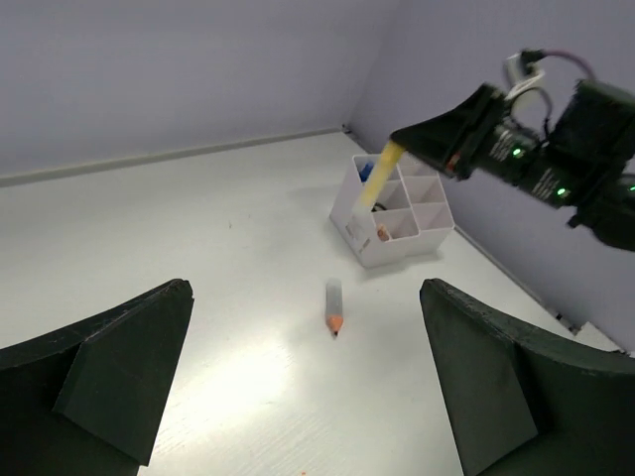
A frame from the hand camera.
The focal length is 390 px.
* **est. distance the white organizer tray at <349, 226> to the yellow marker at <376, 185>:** 7.3 inches
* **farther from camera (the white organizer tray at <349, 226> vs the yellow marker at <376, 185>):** The white organizer tray
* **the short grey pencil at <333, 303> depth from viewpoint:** 23.5 inches
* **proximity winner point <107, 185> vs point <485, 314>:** Point <485, 314>
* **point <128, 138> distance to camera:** 26.4 inches
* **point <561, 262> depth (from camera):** 30.4 inches
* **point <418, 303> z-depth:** 26.0 inches
